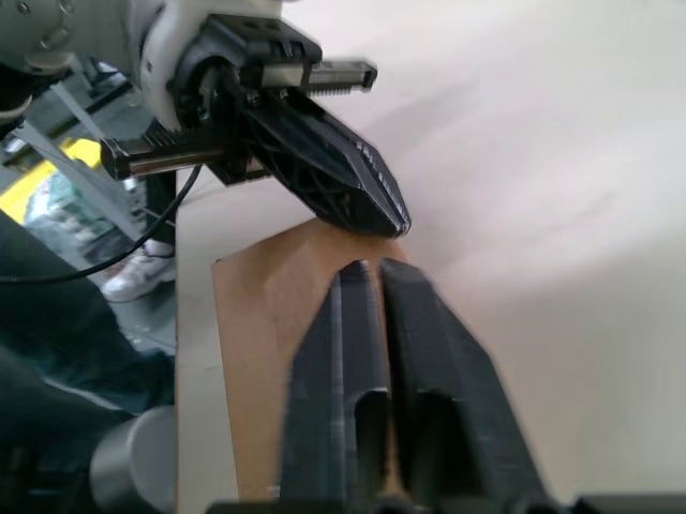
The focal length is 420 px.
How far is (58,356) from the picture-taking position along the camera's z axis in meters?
0.759

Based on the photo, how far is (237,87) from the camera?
150 mm

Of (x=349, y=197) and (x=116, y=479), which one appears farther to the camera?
(x=116, y=479)

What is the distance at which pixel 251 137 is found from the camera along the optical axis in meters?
0.155

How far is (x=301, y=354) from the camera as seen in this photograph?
0.068 m

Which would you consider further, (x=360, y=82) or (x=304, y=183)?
(x=360, y=82)

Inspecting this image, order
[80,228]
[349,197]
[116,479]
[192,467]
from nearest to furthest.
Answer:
1. [349,197]
2. [192,467]
3. [116,479]
4. [80,228]

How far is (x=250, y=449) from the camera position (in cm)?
12.1

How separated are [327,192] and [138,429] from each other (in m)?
0.283

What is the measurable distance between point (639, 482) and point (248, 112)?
179 mm

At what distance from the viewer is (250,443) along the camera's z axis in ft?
0.398

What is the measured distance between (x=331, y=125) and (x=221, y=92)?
0.145 ft

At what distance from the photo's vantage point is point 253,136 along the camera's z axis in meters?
0.154

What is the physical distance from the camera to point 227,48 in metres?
0.145

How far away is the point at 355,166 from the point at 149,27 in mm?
110

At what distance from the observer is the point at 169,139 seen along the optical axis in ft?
0.490

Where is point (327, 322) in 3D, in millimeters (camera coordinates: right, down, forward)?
(-2, 12, 72)

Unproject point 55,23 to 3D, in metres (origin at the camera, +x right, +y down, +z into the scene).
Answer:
(-0.125, -0.102, 0.184)

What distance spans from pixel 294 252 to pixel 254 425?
56mm

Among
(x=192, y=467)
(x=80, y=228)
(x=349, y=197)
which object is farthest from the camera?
(x=80, y=228)

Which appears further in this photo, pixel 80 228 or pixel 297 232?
pixel 80 228

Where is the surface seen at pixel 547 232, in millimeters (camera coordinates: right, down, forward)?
(99, -9, 195)

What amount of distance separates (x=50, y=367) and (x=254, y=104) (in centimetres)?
83.3
